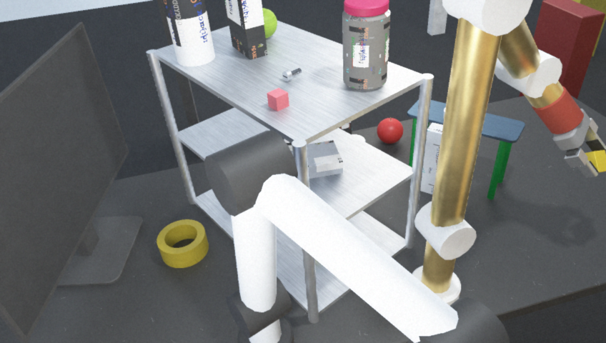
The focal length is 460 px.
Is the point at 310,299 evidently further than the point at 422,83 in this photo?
Yes

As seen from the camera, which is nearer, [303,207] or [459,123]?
[303,207]

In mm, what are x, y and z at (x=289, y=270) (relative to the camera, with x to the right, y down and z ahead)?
(-29, 219, 1021)

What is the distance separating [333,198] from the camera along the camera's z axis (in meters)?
0.887

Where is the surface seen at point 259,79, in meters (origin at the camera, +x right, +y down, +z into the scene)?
(-0.080, -0.168, 0.844)

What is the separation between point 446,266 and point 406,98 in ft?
7.452

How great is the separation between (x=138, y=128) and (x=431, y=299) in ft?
8.854

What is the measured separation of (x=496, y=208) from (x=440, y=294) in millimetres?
349

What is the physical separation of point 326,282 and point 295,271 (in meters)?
0.077

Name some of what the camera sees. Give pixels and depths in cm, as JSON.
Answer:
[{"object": "box", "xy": [324, 159], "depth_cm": 93.6}]

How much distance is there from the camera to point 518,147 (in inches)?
52.92

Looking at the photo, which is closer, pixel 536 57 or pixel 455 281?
pixel 536 57

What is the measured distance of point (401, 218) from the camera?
1.142 meters

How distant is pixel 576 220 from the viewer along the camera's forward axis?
1.098 meters

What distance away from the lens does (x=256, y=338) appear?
0.827 m

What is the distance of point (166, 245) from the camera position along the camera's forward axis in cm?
105.4

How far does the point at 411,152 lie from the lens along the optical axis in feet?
4.063

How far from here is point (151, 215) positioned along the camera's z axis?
3.977 ft
